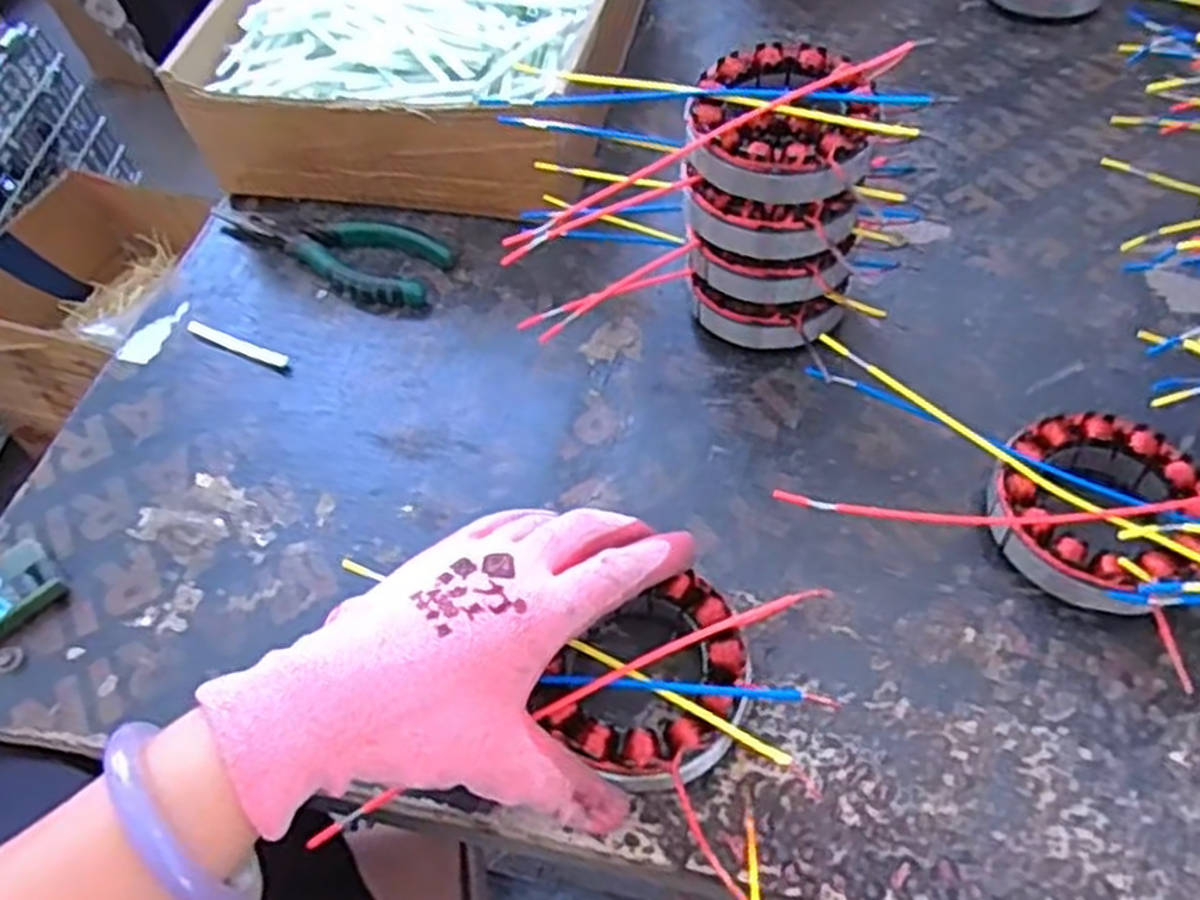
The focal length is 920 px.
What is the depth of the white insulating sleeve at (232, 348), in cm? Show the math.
Endpoints: (185, 325), (290, 367)
True size: about 6.3 cm
Size in the image = sqrt((290 - 185)^2 + (367 - 325)^2) = 113 px
Depth = focal length * true size / size in the image = 920 * 6.3 / 113 = 51.3 cm
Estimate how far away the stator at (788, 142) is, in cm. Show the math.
Endpoints: (690, 135), (871, 136)
True size: about 8.4 cm
Size in the image = sqrt((871 - 690)^2 + (136 - 135)^2) = 181 px
Depth = focal length * true size / size in the image = 920 * 8.4 / 181 = 42.7 cm
